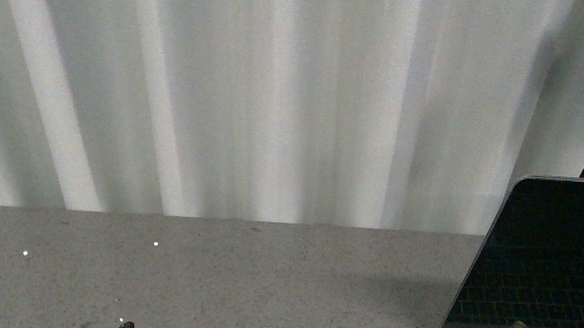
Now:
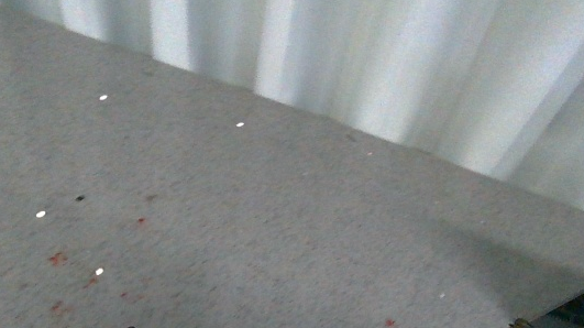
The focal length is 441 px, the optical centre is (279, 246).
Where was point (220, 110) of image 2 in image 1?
[136, 236]
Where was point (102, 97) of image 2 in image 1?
[24, 252]
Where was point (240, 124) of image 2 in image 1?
[156, 243]
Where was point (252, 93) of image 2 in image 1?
[162, 215]
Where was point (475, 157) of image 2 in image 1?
[364, 216]
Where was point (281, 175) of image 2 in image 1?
[201, 275]
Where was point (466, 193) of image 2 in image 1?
[365, 246]
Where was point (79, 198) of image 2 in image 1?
out of view
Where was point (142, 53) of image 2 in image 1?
[56, 207]
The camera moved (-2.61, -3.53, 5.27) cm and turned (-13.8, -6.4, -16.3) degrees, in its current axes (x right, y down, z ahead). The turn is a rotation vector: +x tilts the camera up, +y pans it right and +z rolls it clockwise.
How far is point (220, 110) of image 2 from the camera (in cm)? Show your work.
Same point in image 1: (136, 236)
Lens distortion: small
Without the rotation = (136, 236) rotated by (13.8, 6.4, 16.3) degrees = (207, 96)
Parallax in y = 96 - 110 = -14 px
Pixels from centre = 96 - 246 = -150 px
Depth = (focal length * move down - pixels from centre * move ahead) / parallax = (441 * (-3.53) - (-150) * 5.27) / (-14) = (-1556.73 - (-790.5)) / (-14) = -766.23 / (-14) = 54.7 cm
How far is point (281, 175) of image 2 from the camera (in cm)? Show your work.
Same point in image 1: (201, 275)
Lens distortion: small
Without the rotation = (201, 275) rotated by (13.8, 6.4, 16.3) degrees = (260, 153)
Parallax in y = 153 - 175 = -22 px
Pixels from centre = 153 - 246 = -93 px
Depth = (focal length * move down - pixels from centre * move ahead) / parallax = (441 * (-3.53) - (-93) * 5.27) / (-22) = (-1556.73 - (-490.11)) / (-22) = -1066.62 / (-22) = 48.5 cm
